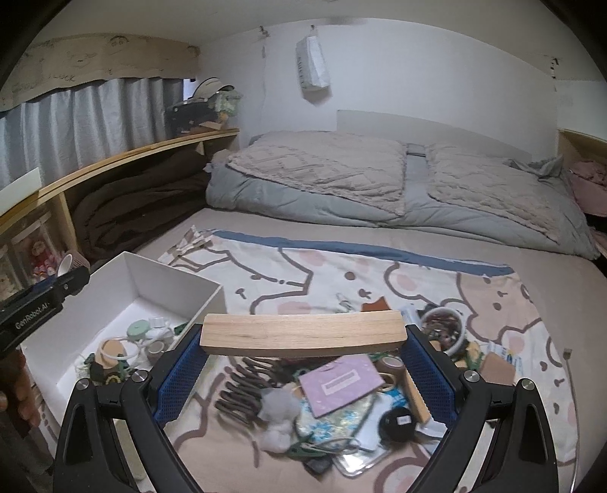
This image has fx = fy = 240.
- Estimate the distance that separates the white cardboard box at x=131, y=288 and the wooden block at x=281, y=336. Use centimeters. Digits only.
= 47.5
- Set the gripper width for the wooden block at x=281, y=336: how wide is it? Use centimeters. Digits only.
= 1.9
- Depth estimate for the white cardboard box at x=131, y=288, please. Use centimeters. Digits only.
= 40.3
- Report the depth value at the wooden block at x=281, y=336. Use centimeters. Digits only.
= 10.0
